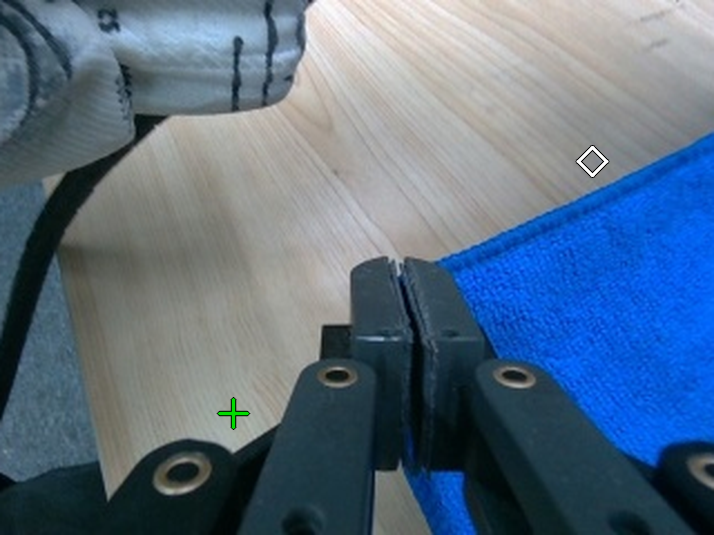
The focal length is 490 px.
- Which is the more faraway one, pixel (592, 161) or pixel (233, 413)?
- Pixel (592, 161) is deeper.
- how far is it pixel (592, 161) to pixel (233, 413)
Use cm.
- It comes to 17.4 cm.
